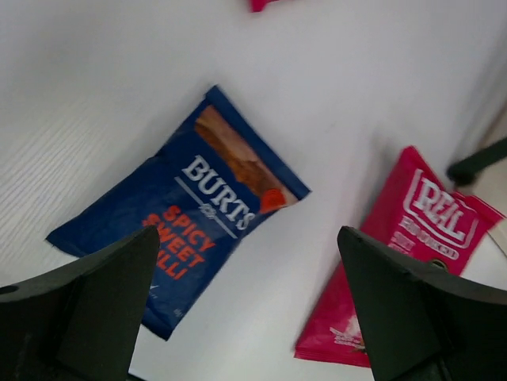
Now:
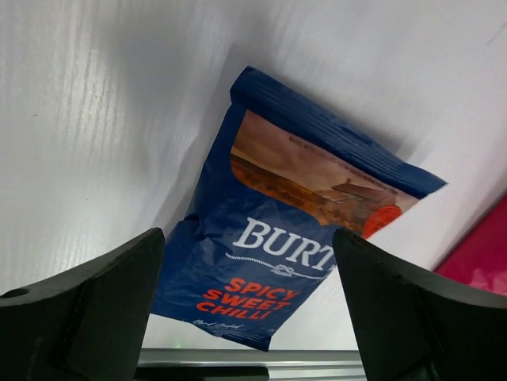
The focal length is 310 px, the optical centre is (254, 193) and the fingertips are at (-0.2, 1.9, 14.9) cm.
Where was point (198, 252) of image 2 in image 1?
[155, 167]
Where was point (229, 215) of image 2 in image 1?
[185, 149]
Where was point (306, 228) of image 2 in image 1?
[228, 179]
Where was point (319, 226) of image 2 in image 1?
[236, 181]
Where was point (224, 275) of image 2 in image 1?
[168, 196]
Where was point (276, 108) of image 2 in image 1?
[224, 110]
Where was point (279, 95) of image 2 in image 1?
[227, 105]
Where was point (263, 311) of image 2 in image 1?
[180, 265]
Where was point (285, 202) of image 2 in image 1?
[219, 155]
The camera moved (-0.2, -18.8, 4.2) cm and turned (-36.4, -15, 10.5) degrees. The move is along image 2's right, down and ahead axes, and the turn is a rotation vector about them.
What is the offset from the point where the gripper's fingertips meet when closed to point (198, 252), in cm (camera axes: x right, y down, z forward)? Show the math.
Match in image 1: (155, 167)
Lens distortion: small
Without the rotation = (155, 167) rotated by (36.4, 15, -10.5) degrees = (201, -50)
Parallax in y = -50 - 252 = -302 px
Pixels from centre = -50 - 193 = -243 px
Depth = (focal length * move down - pixels from centre * move ahead) / parallax = (310 * (-18.8) - (-243) * 4.2) / (-302) = (-5828 - (-1020.6)) / (-302) = -4807.4 / (-302) = 15.9 cm
Right of the camera = (x - centre x) * depth / focal length = (198 - 254) * 15.9 / 310 = -2.9 cm
Down from the camera = (y - centre y) * depth / focal length = (252 - 193) * 15.9 / 310 = 3.0 cm
From the fingertips = (right, down, depth) - fingertips = (-2.9, 3.0, 15.9) - (-0.2, 1.9, 14.9) = (-2.7, 1.1, 1.0) cm
Between the fingers? maybe
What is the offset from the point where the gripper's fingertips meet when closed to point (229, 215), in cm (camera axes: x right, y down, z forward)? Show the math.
Match in image 1: (185, 149)
Lens distortion: small
Without the rotation = (185, 149) rotated by (36.4, 15, -10.5) degrees = (229, -92)
Parallax in y = -92 - 215 = -307 px
Pixels from centre = -92 - 193 = -285 px
Depth = (focal length * move down - pixels from centre * move ahead) / parallax = (310 * (-18.8) - (-285) * 4.2) / (-307) = (-5828 - (-1197)) / (-307) = -4631 / (-307) = 15.1 cm
Right of the camera = (x - centre x) * depth / focal length = (229 - 254) * 15.1 / 310 = -1.2 cm
Down from the camera = (y - centre y) * depth / focal length = (215 - 193) * 15.1 / 310 = 1.1 cm
From the fingertips = (right, down, depth) - fingertips = (-1.2, 1.1, 15.1) - (-0.2, 1.9, 14.9) = (-1.0, -0.8, 0.2) cm
Between the fingers? maybe
